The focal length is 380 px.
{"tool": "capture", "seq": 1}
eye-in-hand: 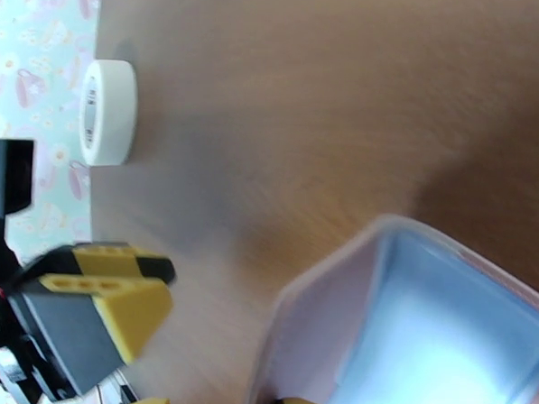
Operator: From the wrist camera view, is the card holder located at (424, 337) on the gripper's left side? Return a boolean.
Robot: false
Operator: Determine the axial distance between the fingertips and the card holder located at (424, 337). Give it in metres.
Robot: 0.028
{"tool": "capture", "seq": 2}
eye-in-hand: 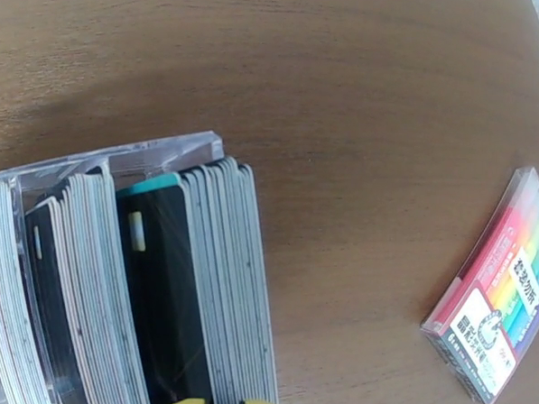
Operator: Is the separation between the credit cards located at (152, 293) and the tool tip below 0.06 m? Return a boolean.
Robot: true
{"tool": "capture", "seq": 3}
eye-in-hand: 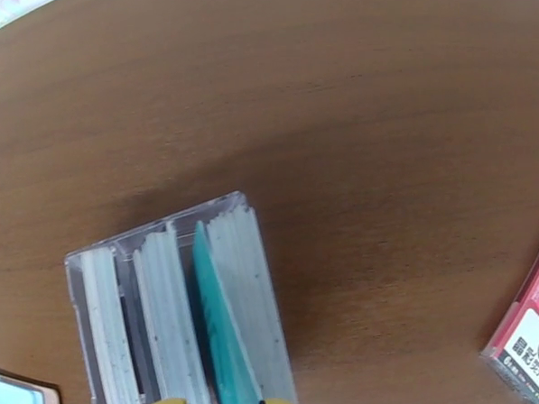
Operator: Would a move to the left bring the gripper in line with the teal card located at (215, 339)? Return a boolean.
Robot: true
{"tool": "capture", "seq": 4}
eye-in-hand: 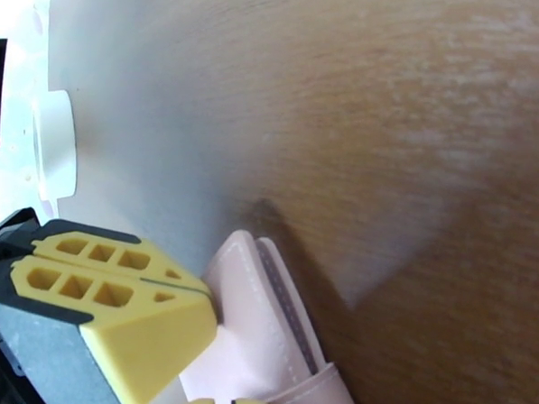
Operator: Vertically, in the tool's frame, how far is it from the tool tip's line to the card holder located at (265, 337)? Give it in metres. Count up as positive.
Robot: 0.015
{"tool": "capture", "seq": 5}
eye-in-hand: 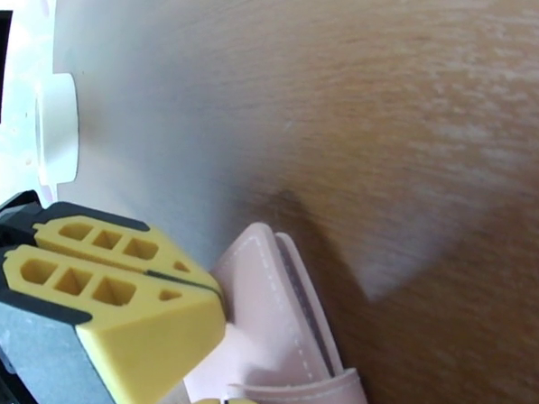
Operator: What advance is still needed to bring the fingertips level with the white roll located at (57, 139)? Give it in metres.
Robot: 0.257
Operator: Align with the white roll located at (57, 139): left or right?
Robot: left
